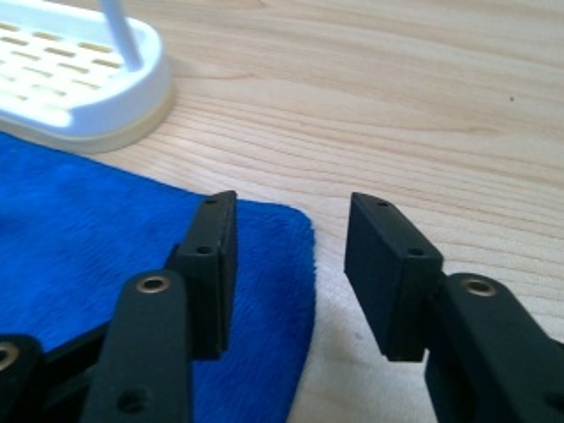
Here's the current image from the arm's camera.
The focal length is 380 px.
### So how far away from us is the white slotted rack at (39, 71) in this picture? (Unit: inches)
7.1 inches

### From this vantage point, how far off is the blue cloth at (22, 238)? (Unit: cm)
13.8 centimetres

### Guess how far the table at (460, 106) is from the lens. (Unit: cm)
17.6 centimetres

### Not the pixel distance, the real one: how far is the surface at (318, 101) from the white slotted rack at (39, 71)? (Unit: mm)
136 millimetres

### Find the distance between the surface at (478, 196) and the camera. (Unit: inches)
5.9 inches

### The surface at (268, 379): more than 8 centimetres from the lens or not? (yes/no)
yes

